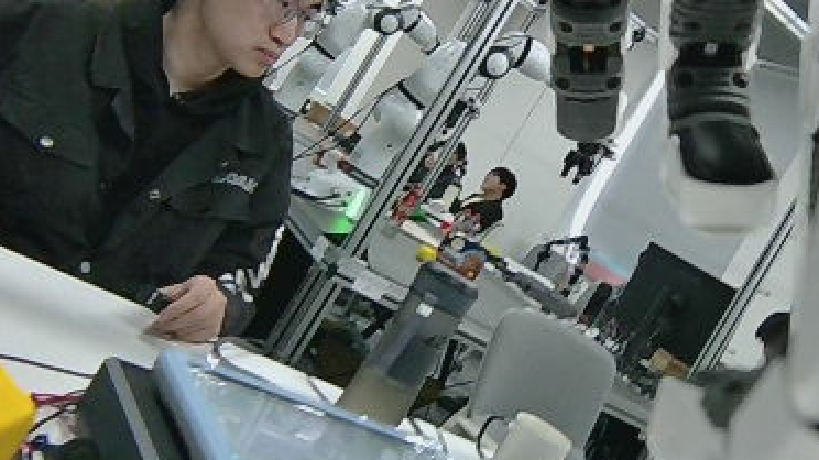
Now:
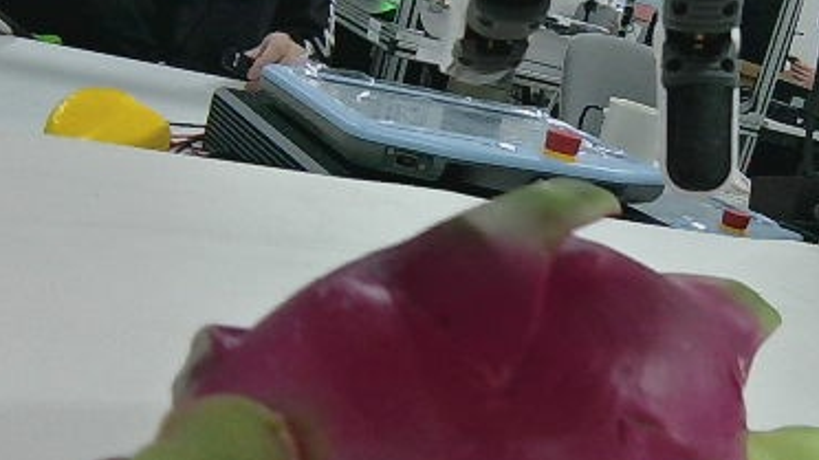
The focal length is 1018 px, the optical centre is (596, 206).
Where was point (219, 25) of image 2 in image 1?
[156, 240]
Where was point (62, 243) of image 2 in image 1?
out of view
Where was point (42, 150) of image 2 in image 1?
out of view
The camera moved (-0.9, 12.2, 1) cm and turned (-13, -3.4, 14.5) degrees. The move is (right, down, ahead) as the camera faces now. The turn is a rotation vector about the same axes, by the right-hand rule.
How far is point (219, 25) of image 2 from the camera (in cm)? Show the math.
Match in image 1: (156, 240)
Lens distortion: small
With the camera's turn undone = (156, 240) rotated by (13, 3.4, -14.5) degrees = (216, 112)
Shift in y = 112 − 25 = 87 px
Pixels from centre = 112 − 206 = -94 px
Depth = (focal length × move down − pixels from centre × move ahead) / shift = (1018 × 12.2 − (-94) × 1) / 87 = (12419.6 − (-94)) / 87 = 12513.6 / 87 = 143.8 cm
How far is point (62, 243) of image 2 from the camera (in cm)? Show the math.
Match in image 1: out of view, so can't triangulate
Depth by eye ≈ 39.5 cm
